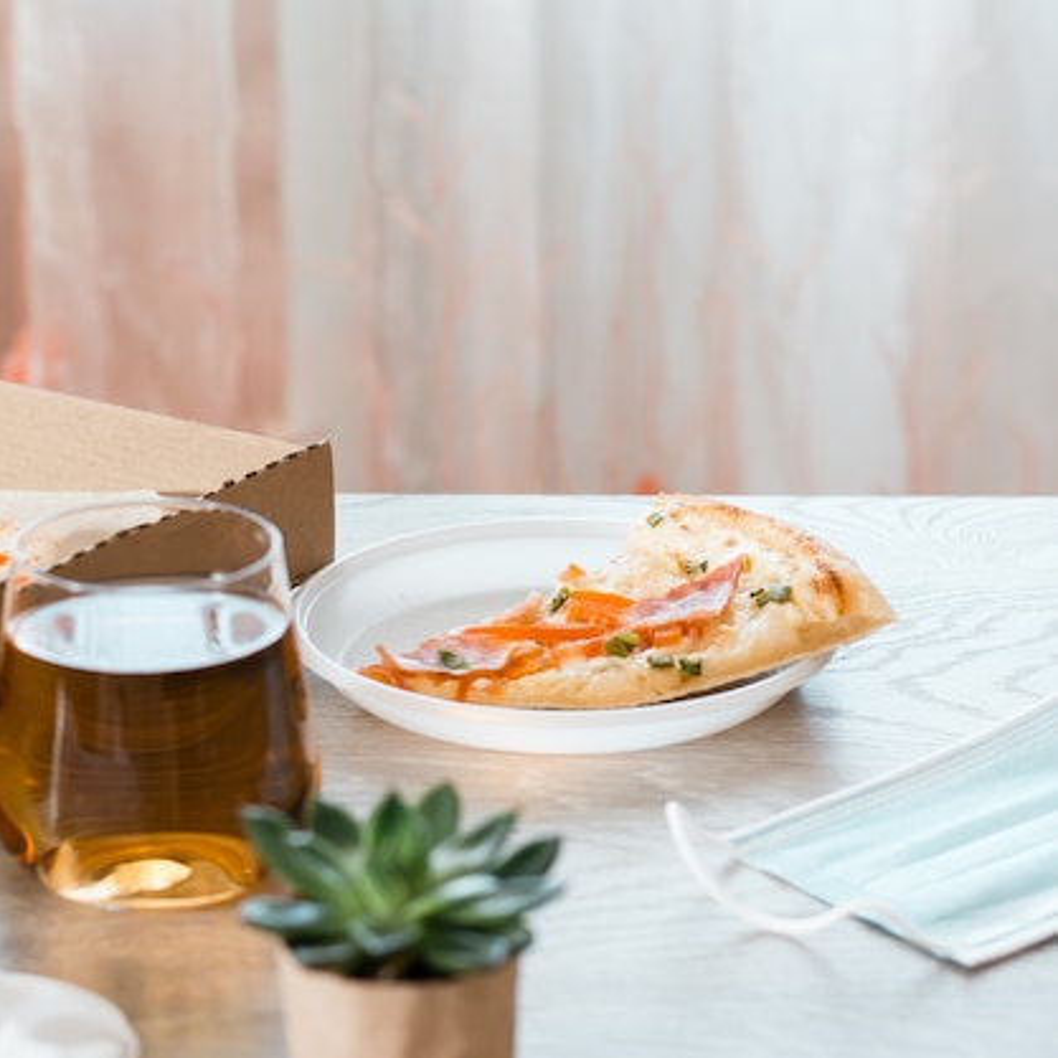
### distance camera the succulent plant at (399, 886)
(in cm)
roughly 78.6 centimetres

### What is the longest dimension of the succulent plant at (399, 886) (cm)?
roughly 6.7 centimetres

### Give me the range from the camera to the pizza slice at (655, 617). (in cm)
roughly 105.4 centimetres

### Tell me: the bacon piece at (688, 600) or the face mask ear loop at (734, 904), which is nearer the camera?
the face mask ear loop

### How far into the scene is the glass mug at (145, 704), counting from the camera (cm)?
roughly 89.2 centimetres

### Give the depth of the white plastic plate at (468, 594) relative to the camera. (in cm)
roughly 113.9 centimetres

